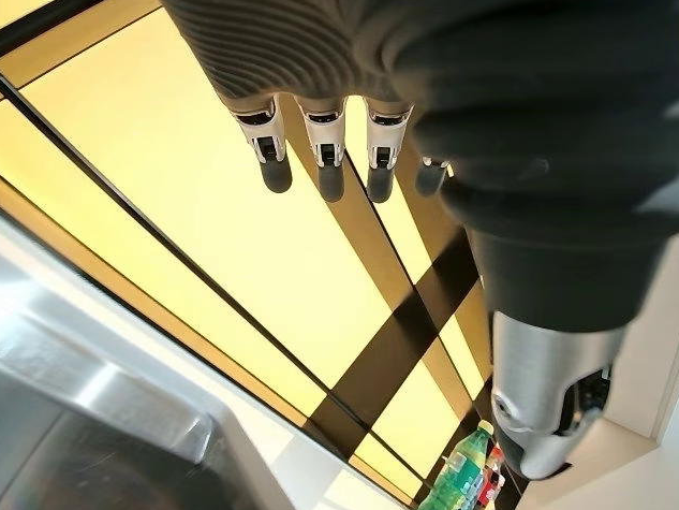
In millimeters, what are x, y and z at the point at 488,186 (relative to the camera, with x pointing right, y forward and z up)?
(27, 61, 12)

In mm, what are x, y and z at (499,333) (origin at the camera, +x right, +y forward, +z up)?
(39, 80, -19)

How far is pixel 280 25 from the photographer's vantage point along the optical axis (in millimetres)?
66

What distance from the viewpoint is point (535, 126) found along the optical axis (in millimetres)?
53

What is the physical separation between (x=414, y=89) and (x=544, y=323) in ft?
0.17

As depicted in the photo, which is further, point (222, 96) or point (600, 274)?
point (222, 96)

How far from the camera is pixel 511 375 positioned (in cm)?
8.2

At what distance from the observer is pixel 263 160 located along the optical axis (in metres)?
0.15

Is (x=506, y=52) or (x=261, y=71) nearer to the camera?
(x=506, y=52)

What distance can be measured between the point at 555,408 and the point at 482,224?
0.179ft

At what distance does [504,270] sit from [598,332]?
0.074 feet

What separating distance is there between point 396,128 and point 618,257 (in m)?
0.11

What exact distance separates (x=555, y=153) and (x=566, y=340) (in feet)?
0.13

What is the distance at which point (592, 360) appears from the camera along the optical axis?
0.233 ft

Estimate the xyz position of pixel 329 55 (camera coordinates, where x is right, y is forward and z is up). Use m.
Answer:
(-0.002, 0.070, 0.040)

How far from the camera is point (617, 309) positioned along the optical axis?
0.06 meters

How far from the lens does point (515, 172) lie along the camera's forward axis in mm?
57

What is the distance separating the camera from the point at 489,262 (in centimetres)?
7.0

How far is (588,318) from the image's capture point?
65 millimetres

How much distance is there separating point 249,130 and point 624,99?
114mm
